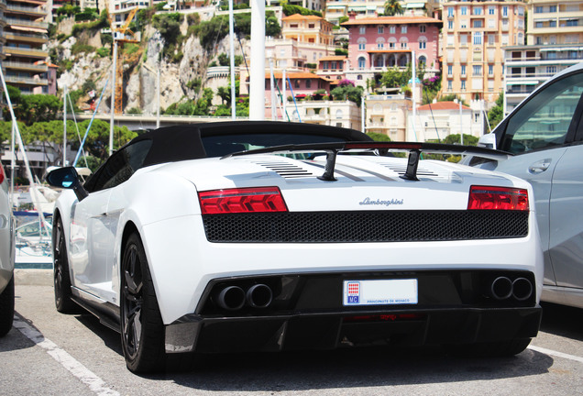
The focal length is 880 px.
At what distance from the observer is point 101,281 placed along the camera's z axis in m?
5.04

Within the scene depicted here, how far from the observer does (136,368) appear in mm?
4078

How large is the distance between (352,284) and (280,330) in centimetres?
36

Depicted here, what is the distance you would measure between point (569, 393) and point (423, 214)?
987 mm

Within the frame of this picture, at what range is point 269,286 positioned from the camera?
3727 millimetres

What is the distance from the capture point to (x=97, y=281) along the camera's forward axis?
5.13 m

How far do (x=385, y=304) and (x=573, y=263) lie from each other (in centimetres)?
206

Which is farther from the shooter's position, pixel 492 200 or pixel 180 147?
pixel 180 147

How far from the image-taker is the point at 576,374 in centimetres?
424

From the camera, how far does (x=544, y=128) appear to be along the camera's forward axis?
607 centimetres

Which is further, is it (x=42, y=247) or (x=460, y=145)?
(x=42, y=247)

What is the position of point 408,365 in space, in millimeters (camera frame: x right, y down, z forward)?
(581, 831, 4387)

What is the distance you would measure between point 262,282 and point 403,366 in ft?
3.41

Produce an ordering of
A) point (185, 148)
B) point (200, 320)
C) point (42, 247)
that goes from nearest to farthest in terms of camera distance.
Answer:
point (200, 320) → point (185, 148) → point (42, 247)

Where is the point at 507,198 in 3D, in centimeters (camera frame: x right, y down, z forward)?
(100, 0, 410)

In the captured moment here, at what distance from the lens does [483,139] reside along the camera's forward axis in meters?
6.15

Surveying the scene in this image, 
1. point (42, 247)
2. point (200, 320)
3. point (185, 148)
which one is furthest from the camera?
point (42, 247)

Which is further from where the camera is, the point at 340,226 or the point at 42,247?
the point at 42,247

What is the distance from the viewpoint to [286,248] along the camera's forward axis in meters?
3.71

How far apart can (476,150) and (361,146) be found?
25.6 inches

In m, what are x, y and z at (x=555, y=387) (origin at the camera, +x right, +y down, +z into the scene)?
(1.17, 0.84, 3.91)

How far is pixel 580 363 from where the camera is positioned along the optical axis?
4562 millimetres

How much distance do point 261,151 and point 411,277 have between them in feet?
2.80
